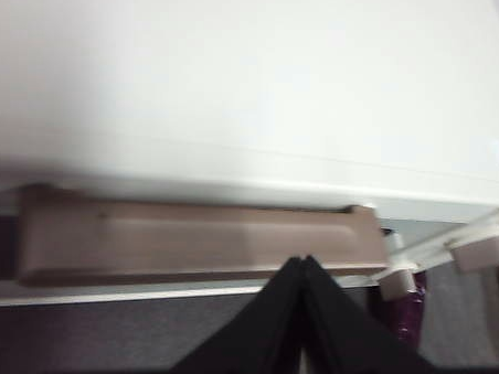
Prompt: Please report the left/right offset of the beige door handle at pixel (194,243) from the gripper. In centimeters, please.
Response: 3.6 cm left

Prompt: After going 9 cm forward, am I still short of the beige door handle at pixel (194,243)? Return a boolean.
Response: false

